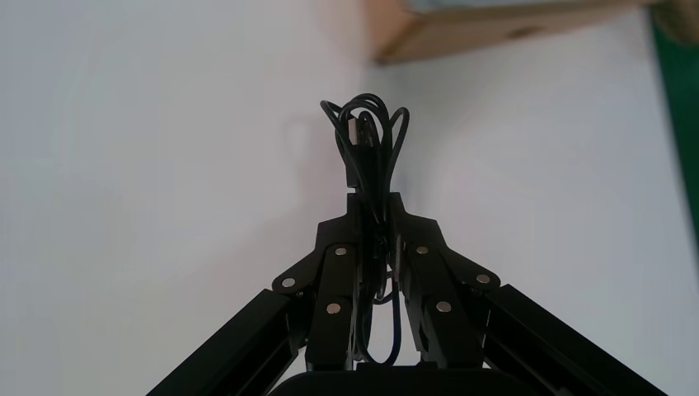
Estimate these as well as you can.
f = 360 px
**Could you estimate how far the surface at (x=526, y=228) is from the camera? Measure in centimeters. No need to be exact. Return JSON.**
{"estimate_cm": 26}

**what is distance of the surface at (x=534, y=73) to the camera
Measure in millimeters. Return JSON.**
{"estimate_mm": 263}

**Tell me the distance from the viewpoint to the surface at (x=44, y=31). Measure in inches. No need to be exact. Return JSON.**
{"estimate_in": 6}

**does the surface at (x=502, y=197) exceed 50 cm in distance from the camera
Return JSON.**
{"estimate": false}

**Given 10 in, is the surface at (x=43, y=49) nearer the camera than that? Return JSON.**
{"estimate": true}

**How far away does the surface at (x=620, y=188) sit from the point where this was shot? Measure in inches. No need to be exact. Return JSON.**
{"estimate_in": 12}

